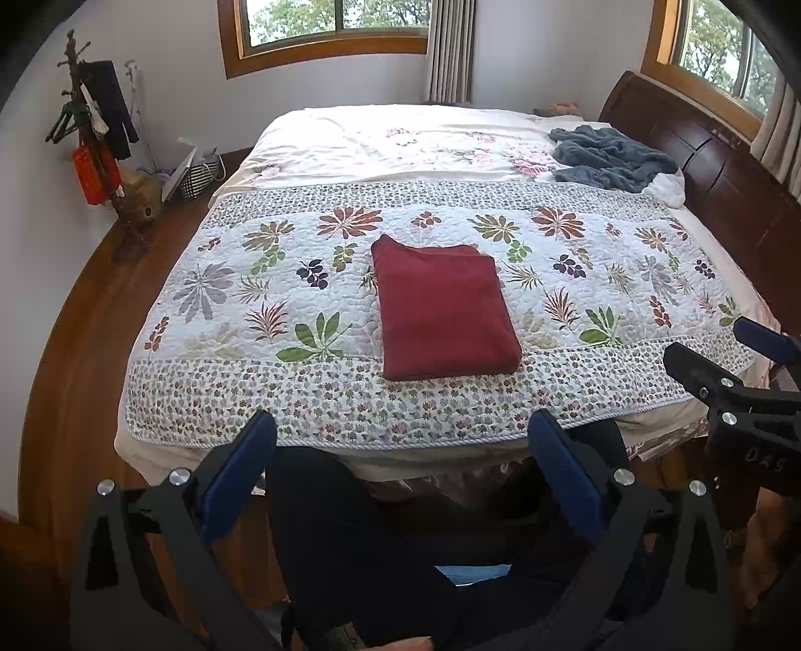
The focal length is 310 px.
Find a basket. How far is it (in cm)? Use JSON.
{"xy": [201, 176], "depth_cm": 175.9}
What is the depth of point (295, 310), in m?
0.564
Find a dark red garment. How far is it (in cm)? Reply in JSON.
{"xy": [443, 311], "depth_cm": 52.9}
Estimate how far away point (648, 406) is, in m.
0.457
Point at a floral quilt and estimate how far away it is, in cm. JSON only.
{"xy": [241, 301], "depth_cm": 57.6}
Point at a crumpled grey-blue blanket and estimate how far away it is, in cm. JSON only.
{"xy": [606, 158], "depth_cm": 96.5}
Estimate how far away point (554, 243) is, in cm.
72.2
